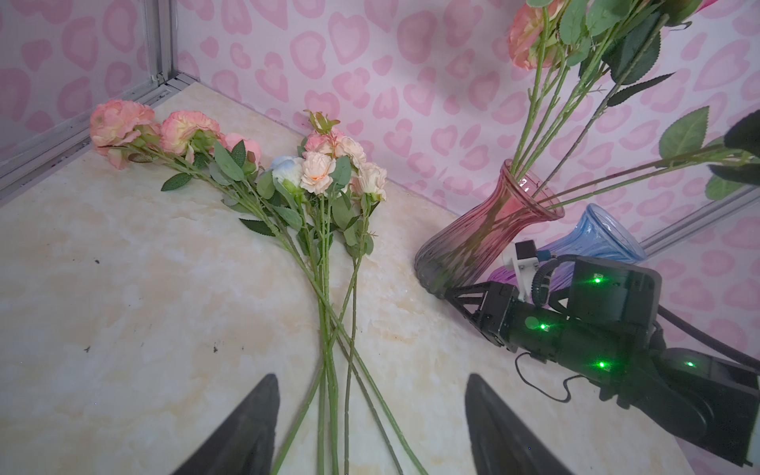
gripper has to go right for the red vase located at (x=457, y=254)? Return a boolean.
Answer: True
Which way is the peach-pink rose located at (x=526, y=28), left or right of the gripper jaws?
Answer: right
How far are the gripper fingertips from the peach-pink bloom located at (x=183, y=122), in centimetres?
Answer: 40
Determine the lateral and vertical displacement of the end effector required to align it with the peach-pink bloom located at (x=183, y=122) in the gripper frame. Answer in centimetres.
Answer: 24 to the left, 6 up
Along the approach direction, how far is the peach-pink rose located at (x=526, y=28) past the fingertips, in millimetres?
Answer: 297
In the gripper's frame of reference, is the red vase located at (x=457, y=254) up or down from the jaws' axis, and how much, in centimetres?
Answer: 12 down
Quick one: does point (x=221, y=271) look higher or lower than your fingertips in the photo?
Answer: Higher
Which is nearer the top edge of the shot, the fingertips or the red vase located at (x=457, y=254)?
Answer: The red vase located at (x=457, y=254)
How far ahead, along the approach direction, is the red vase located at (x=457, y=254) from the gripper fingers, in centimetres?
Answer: 29
